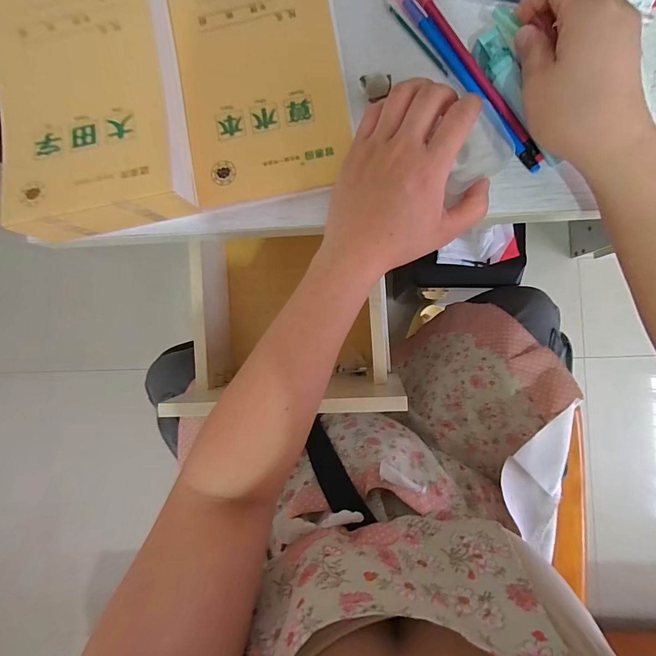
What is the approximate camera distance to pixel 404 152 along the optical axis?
219 millimetres

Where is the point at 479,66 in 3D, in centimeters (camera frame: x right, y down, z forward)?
(11.7, -20.2, 25.8)

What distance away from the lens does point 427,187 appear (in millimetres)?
221

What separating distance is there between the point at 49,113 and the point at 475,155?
0.318 m

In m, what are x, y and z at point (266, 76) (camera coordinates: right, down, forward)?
(-0.048, -0.200, 0.272)

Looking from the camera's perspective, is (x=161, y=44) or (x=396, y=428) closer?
(x=161, y=44)

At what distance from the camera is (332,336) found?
10.16 inches

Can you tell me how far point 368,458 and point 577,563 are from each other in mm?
442

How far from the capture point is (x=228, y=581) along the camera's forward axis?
0.713 feet

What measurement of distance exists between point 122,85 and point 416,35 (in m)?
0.227

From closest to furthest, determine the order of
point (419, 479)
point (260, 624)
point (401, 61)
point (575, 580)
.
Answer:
point (260, 624)
point (401, 61)
point (419, 479)
point (575, 580)

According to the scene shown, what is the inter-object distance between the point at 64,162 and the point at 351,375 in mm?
411

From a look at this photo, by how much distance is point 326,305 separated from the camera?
24.5 cm

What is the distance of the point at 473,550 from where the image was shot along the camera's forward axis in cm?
25.7

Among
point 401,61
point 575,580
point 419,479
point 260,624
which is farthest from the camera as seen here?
point 575,580

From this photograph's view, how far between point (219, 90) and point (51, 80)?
0.387ft

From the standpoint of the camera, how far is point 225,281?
56.0 centimetres

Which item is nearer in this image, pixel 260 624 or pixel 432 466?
pixel 260 624

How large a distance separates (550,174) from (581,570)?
0.624 metres

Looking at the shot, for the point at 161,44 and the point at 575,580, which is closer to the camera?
the point at 161,44

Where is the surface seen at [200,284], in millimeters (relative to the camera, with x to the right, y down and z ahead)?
(-172, -60, 481)

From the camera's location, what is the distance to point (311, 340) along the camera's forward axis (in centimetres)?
24.9

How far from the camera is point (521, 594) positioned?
220mm
